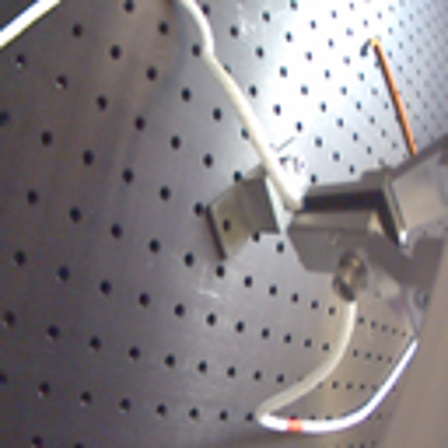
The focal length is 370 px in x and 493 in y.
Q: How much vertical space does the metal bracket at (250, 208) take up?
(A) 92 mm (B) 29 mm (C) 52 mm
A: (B) 29 mm
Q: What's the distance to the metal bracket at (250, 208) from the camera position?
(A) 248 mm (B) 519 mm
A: (A) 248 mm
